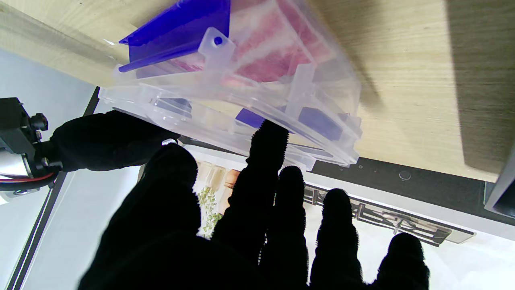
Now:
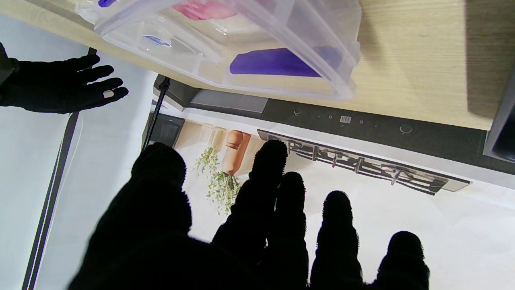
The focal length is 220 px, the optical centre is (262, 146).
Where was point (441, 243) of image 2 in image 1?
out of view
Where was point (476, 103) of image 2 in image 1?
[472, 158]
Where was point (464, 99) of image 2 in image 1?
[460, 155]
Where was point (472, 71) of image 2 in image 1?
[466, 134]
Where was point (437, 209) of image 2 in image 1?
[442, 262]
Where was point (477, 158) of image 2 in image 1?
[478, 208]
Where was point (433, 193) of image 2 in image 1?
[437, 244]
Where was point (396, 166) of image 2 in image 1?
[397, 214]
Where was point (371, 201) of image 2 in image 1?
[374, 251]
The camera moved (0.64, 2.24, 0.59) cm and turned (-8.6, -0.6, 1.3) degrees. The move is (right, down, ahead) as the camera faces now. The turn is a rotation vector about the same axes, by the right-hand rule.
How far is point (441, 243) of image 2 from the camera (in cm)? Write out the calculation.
Same point in image 1: out of view, so can't triangulate
Depth by eye ~ 40.0 cm
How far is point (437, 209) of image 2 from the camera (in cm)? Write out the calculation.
Same point in image 1: (442, 262)
Lens distortion: small
Corrected for the turn = (442, 262) rotated by (8.6, 0.6, -1.3) degrees = (437, 220)
Shift in y = 220 - 209 = 11 px
Pixels from centre = 220 - 146 = 74 px
Depth = (focal length * move down - pixels from centre * move ahead) / shift = (220 * 2.24 - 74 * 0.59) / 11 = (492.8 - 43.66) / 11 = 449.14 / 11 = 40.8 cm
